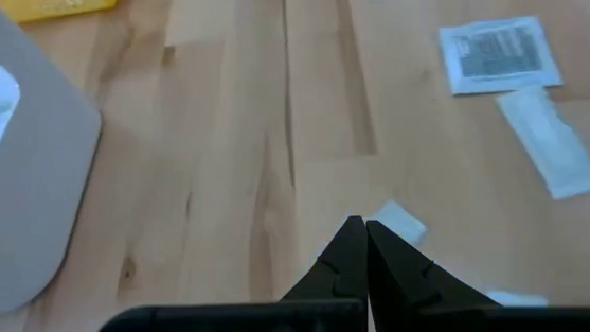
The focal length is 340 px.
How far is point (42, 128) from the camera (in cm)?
16.4
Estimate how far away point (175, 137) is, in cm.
19.7
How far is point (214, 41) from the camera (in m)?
0.230
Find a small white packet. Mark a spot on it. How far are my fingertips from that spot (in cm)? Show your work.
Where the fingertips would meet: pixel (369, 233), depth ≈ 11.0 cm
Small white packet: pixel (498, 58), depth ≈ 18.9 cm
Forward = object depth - fingertip depth = 18.9 - 11.0 = 7.9 cm
Right of the fingertips ≈ 7.9 cm
Down from the fingertips ≈ -8.3 cm
Distance = sqrt(forward^2 + right^2 + down^2) = sqrt(7.9^2 + 7.9^2 + (-8.3)^2) = 13.9 cm
